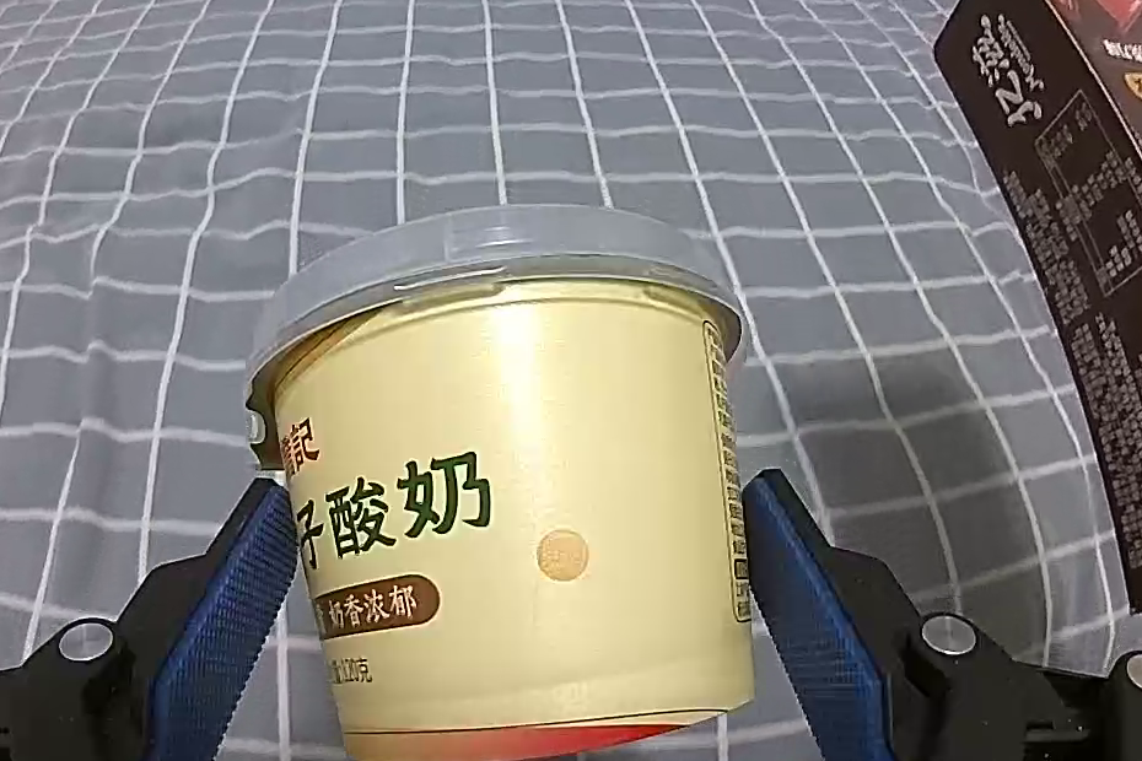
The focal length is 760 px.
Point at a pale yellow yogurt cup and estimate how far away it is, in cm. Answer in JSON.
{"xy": [490, 405], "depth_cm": 8.9}
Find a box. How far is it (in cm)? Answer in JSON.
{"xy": [1035, 50], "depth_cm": 12.9}
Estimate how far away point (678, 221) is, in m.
0.35
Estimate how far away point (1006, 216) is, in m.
0.37
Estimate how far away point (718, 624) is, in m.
0.09
